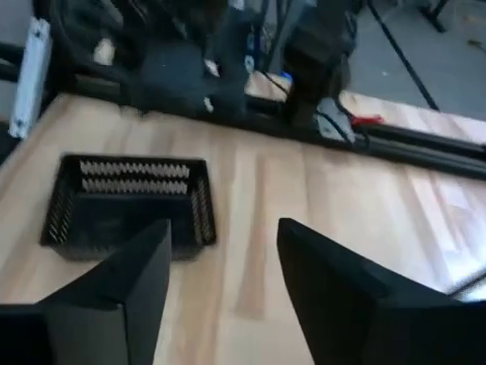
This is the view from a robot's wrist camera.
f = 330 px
To bring the tool in line with the black basket at (116, 193), nudge it left.
The depth of the black basket at (116, 193) is 379 millimeters.
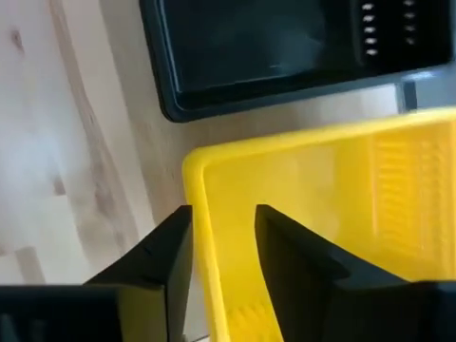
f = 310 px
To bring the tool in line with the black basket at (247, 53), nudge it right.
The depth of the black basket at (247, 53) is 346 millimeters.
